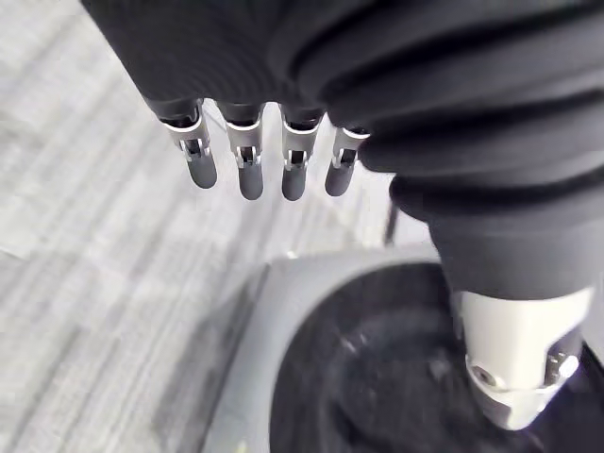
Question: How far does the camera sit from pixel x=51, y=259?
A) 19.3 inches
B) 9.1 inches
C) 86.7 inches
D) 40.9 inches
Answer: A

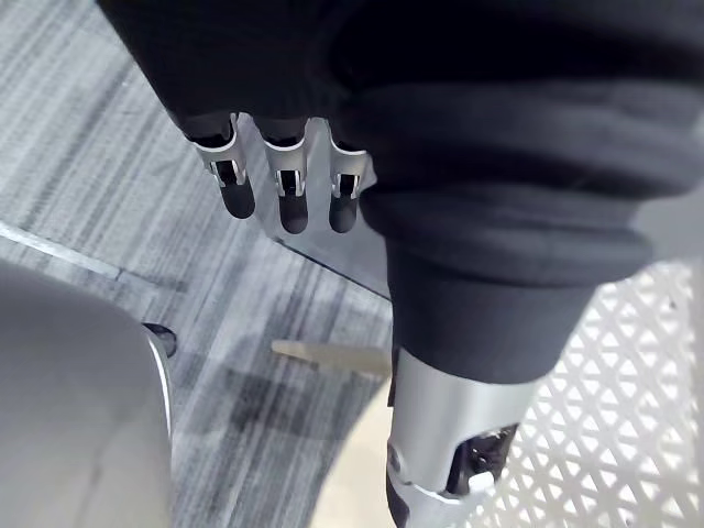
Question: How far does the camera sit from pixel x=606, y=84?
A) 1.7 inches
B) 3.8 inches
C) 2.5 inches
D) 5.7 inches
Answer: A

